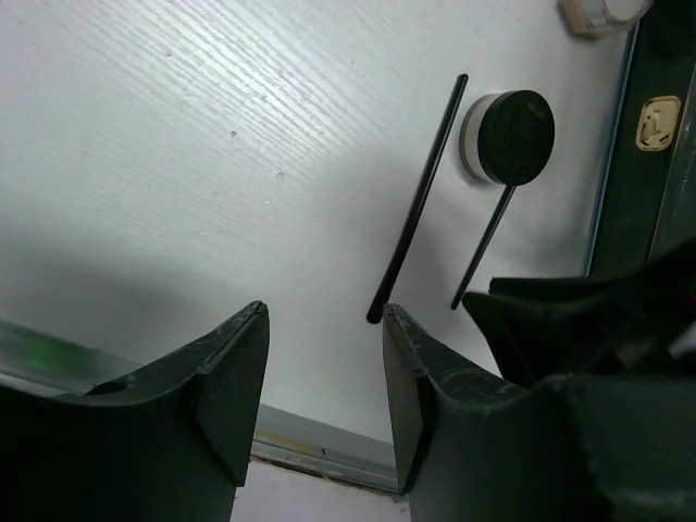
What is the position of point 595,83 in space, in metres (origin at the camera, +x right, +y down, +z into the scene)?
(0.203, -0.144, 0.335)

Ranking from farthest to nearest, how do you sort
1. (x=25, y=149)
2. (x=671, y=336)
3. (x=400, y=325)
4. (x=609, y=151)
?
1. (x=609, y=151)
2. (x=25, y=149)
3. (x=671, y=336)
4. (x=400, y=325)

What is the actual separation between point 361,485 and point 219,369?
0.29 m

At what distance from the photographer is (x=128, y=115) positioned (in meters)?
0.21

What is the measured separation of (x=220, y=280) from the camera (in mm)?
246

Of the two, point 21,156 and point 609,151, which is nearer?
point 21,156

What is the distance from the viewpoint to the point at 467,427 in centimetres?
5.2

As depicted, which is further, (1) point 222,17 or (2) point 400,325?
(1) point 222,17

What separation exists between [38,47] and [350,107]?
15.4cm

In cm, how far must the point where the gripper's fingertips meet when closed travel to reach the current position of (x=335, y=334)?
14.4

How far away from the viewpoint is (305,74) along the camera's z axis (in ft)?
0.78

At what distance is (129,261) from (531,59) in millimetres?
297

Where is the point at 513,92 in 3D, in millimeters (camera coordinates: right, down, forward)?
(111, -110, 270)

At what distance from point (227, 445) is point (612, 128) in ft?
1.30

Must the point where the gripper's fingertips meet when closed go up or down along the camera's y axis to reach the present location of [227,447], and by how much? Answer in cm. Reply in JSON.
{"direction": "down", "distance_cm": 2.5}

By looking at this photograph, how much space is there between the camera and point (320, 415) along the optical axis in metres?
0.30

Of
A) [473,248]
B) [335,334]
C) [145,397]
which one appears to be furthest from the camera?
[473,248]

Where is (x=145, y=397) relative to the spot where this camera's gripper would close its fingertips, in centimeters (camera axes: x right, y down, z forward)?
(-2.5, 0.4, -8.3)

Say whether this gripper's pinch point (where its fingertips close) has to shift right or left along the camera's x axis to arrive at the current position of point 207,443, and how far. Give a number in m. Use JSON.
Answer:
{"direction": "left", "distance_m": 0.021}

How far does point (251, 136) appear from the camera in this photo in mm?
233

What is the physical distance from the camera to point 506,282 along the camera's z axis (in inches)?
11.10

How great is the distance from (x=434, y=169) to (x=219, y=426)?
23.8 centimetres

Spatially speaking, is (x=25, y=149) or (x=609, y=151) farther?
(x=609, y=151)

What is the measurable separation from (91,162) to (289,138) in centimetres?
10.1

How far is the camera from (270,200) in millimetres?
246

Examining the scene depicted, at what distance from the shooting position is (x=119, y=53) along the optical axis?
19.7 centimetres

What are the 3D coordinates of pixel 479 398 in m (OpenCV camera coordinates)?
(0.022, 0.021, 0.067)
